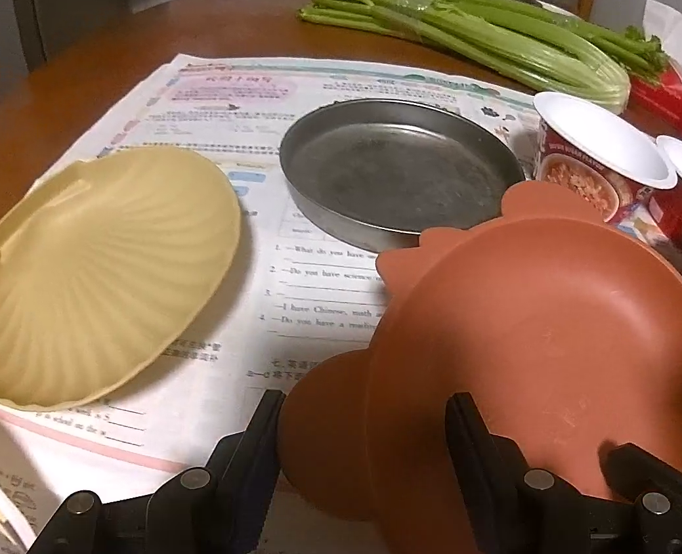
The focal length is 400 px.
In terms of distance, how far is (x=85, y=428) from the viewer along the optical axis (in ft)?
0.424

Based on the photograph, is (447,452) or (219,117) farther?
(219,117)

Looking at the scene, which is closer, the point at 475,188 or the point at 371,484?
the point at 371,484

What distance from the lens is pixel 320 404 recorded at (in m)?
0.106

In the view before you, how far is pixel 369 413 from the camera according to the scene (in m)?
0.104

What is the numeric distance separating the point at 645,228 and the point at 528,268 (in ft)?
0.576

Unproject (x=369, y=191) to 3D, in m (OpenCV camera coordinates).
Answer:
(0.016, -0.048, 0.223)

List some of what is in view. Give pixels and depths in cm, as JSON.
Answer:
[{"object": "round steel pan", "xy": [400, 169], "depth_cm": 23.8}, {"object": "yellow shell-shaped plate", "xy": [98, 281], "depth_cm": 16.3}, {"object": "round wooden table", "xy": [71, 64], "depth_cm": 37.2}, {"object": "terracotta plate", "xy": [544, 333], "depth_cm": 14.0}]

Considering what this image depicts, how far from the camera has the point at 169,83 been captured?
1.021ft

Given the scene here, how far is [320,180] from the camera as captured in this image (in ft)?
0.740

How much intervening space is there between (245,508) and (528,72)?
0.439m

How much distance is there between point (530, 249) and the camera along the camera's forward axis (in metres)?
0.144

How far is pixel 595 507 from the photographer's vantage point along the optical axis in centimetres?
6.3

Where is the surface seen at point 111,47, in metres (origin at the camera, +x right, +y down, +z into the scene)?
(-0.301, -0.296, 0.399)

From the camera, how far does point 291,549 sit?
111mm

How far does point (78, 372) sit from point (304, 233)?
123 millimetres

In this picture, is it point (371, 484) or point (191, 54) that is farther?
point (191, 54)

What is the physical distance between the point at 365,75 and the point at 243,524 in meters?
0.348
